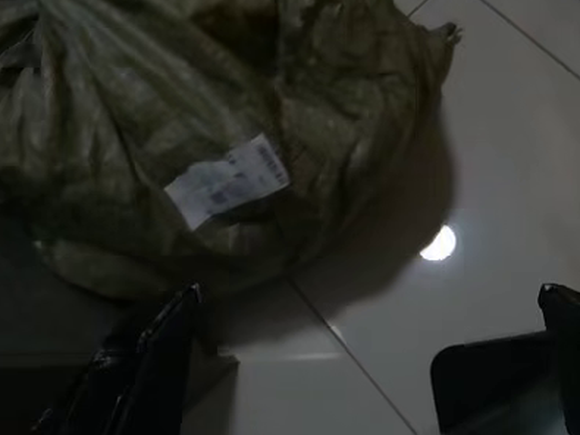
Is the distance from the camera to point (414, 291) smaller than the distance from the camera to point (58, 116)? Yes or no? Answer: No
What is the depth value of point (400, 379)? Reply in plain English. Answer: From the look of it, point (400, 379) is 886 millimetres from the camera.
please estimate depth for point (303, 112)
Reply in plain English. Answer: The camera is separated from point (303, 112) by 660 millimetres.
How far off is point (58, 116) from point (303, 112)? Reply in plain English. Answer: The estimated distance from point (58, 116) to point (303, 112) is 255 millimetres.
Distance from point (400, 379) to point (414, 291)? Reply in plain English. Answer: Measured in 3D, the distance from point (414, 291) to point (400, 379) is 138 millimetres.
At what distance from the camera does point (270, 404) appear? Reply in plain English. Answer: Looking through the camera, point (270, 404) is about 915 millimetres away.
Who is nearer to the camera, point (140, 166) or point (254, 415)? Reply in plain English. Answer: Out of point (140, 166) and point (254, 415), closest to the camera is point (140, 166).
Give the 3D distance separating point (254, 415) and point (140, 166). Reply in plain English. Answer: The distance separating point (254, 415) and point (140, 166) is roughly 478 millimetres.
